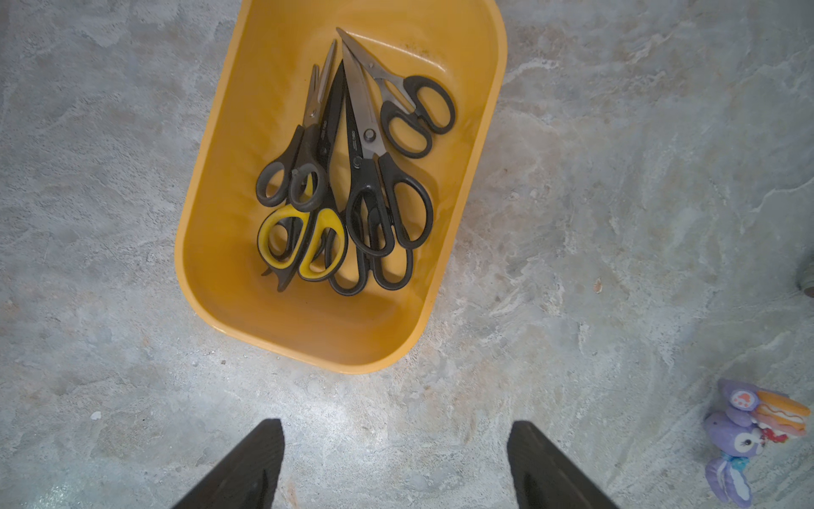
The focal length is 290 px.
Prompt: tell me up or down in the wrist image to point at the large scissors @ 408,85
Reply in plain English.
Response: It has to go up to point at the large scissors @ 408,85.

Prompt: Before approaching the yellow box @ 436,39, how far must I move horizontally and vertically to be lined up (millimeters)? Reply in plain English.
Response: 32 millimetres right and 140 millimetres up to line up with the yellow box.

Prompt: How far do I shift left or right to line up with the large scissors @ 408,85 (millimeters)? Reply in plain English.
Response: Roughly 9 millimetres right for the large scissors @ 408,85.

